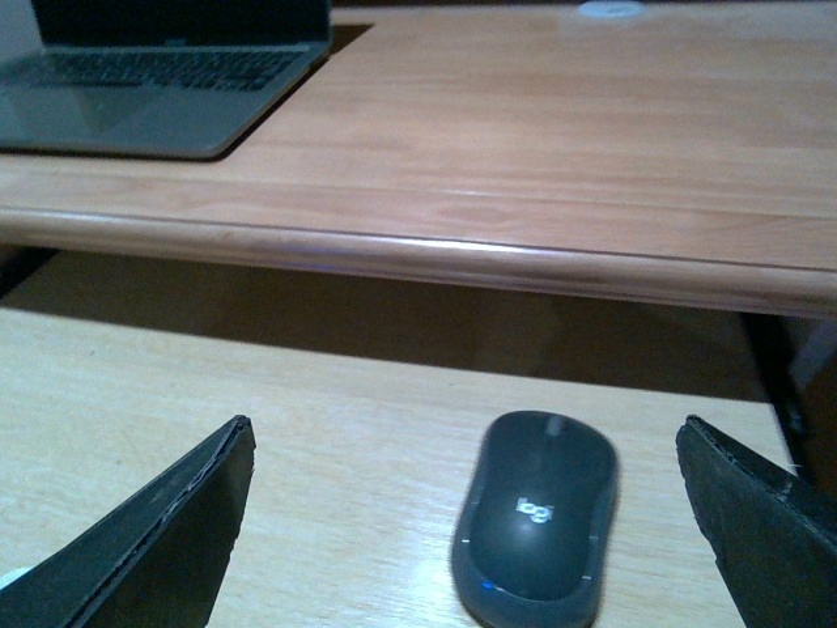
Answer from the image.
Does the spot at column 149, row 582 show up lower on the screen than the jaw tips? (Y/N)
Y
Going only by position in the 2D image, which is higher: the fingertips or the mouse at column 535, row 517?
the fingertips
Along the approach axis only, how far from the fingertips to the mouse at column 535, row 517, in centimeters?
5.7
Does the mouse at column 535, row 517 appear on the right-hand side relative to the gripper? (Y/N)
Y
